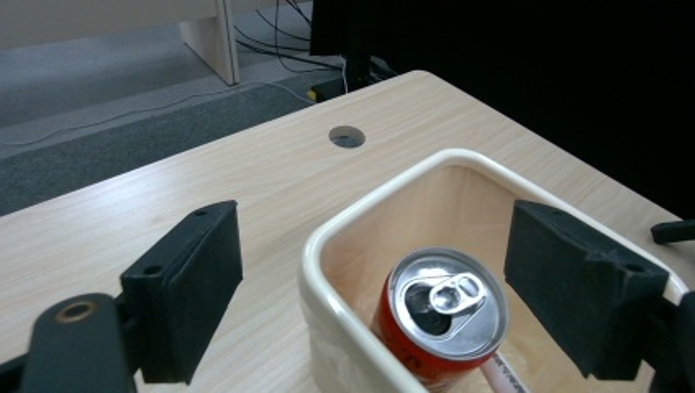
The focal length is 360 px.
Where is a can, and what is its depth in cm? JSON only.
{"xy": [440, 321], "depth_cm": 15.3}
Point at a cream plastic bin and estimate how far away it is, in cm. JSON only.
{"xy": [443, 207], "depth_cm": 26.5}
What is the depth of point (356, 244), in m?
0.212
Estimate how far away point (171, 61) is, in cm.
183.6
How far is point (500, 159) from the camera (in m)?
0.483
